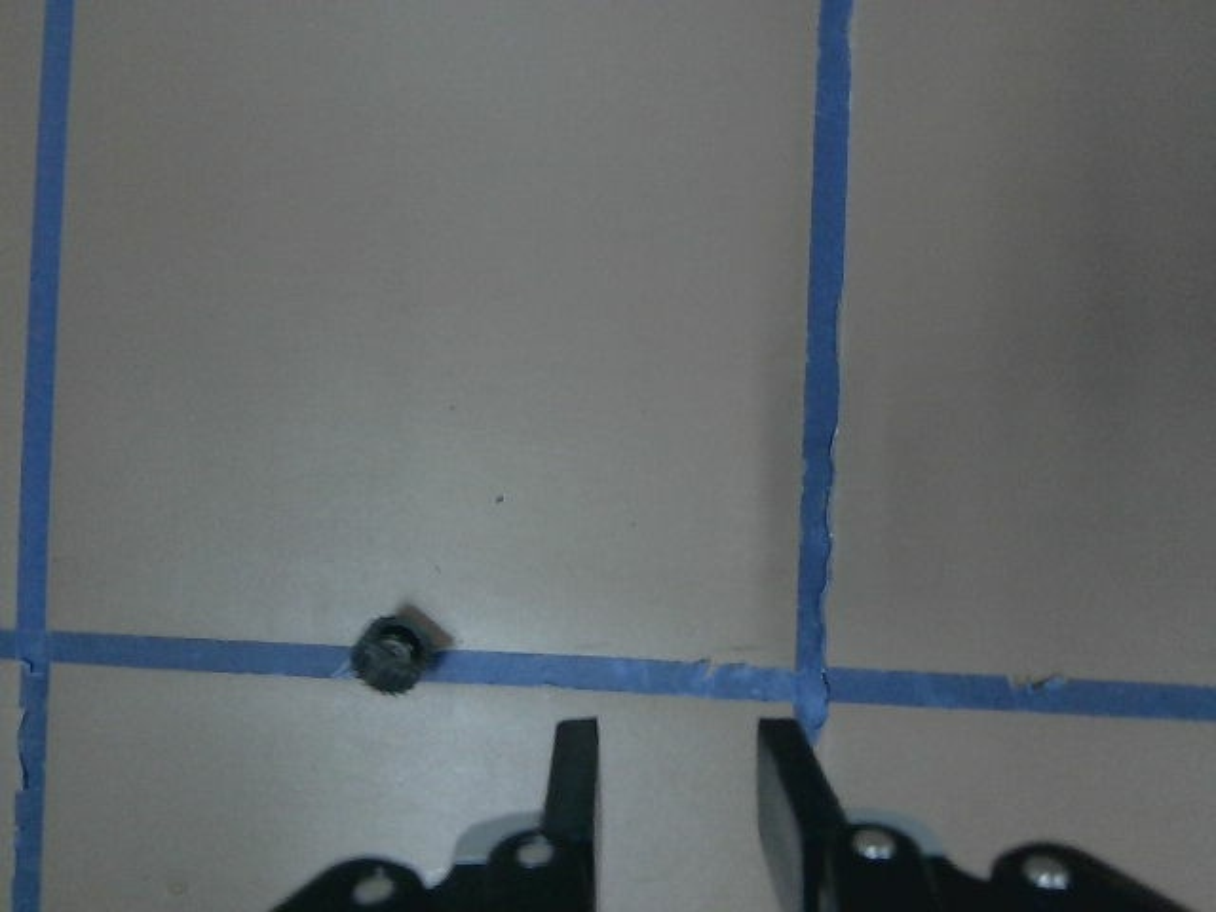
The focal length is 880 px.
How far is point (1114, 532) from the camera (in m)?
0.25
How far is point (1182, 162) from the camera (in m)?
0.25
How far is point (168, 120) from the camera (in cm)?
27.9
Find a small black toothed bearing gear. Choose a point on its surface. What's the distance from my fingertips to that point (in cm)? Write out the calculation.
Where the fingertips would meet: at (676, 774), depth ≈ 16.0 cm
Small black toothed bearing gear: at (390, 656), depth ≈ 26.4 cm
Forward = object depth − fingertip depth = 26.4 − 16.0 = 10.4 cm
Right of the fingertips ≈ -7.8 cm
Down from the fingertips ≈ 0.2 cm
Straight-line distance = √(forward² + right² + down²) = √(10.4² + (-7.8)² + 0.2²) = 13.0 cm
